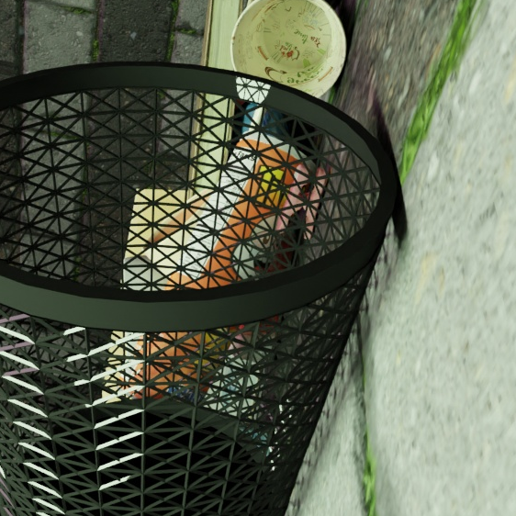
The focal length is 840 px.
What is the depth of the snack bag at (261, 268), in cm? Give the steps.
Opposite edges: (282, 232), (247, 361)
Real size ≈ 10.9 cm
Size in pixels = √((282 − 247)² + (361 − 232)²) = 134 px
Depth = focal length × real size ÷ size in pixels = 840 × 10.9 ÷ 134 = 68.3 cm
